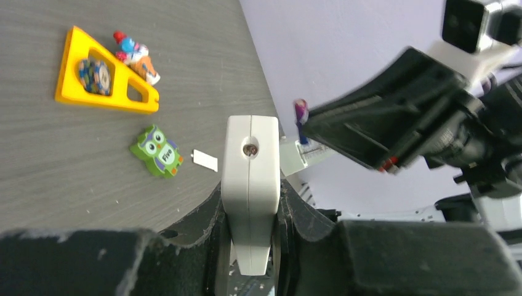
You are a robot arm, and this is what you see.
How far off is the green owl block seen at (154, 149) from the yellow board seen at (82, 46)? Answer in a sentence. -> The vector from the yellow board seen at (82, 46) to the green owl block seen at (154, 149) has a length of 14.8 cm.
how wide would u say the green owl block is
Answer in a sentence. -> The real width of the green owl block is roughly 5.0 cm.
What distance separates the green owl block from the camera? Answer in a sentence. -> Seen from the camera, the green owl block lies at a depth of 36.2 cm.
